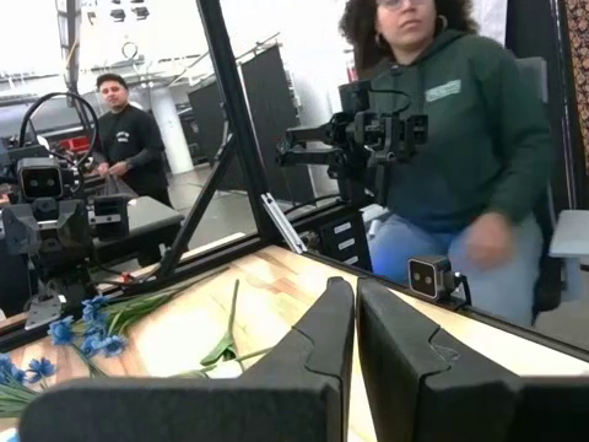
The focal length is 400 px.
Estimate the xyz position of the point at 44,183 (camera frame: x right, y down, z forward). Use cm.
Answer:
(-32.8, -4.9, 54.1)

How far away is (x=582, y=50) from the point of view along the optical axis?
52.03 inches

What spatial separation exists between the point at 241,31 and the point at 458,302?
3987mm

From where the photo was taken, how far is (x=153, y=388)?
0.04 meters

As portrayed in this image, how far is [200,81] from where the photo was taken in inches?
173.74

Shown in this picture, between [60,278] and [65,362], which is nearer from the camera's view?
[65,362]

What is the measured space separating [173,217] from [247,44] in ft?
10.80

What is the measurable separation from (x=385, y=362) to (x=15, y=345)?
74.7 cm

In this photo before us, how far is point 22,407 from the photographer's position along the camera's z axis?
0.46 m

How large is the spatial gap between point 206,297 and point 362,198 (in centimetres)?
45.5

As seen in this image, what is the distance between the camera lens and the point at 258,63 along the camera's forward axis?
330.7cm

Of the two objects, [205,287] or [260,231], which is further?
[260,231]

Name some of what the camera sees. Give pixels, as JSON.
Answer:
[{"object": "seated person", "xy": [450, 160]}]

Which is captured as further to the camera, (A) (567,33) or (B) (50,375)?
(A) (567,33)

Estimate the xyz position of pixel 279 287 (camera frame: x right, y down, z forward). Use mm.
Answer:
(-23, 104, 619)

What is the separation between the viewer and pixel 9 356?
2.017 feet

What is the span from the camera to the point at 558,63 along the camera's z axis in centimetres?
139.7

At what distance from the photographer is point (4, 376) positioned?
515 millimetres
